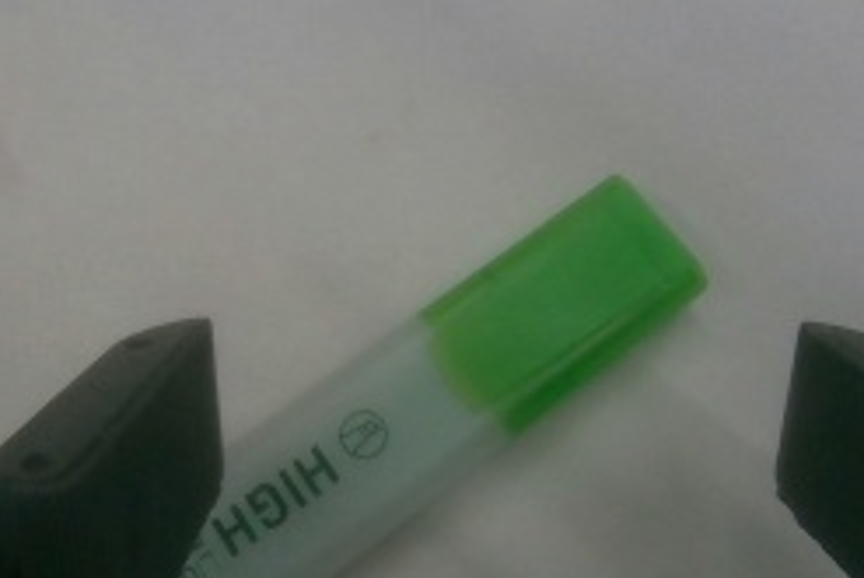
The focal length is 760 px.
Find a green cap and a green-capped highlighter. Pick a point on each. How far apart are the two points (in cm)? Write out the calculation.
Green cap: at (568, 299), depth: about 11.5 cm
Green-capped highlighter: at (362, 453), depth: about 11.1 cm
Gap across the image: about 3.8 cm
Depth gap = 11.5 - 11.1 = 0.4 cm
Total distance = sqrt(gap across the image^2 + depth gap^2) = sqrt(3.8^2 + 0.4^2) = 3.8 cm
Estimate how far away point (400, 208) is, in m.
0.135
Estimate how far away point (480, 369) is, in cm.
11.3
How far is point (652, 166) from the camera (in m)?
0.134
